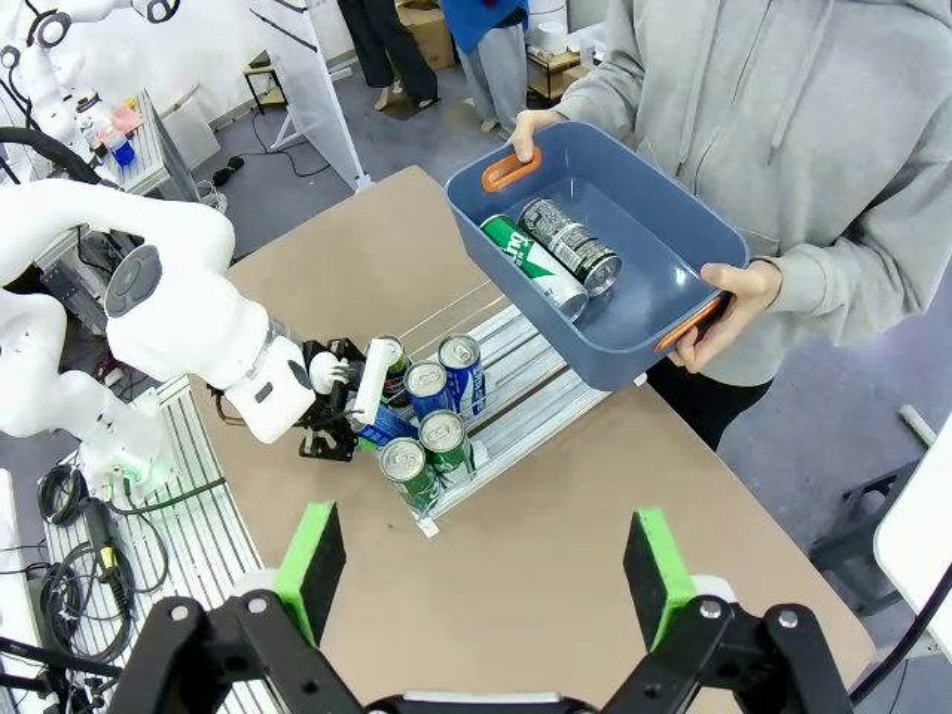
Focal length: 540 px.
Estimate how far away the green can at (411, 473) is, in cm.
59.3
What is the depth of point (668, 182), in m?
0.481
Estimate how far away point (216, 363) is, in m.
0.420
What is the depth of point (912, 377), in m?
1.580
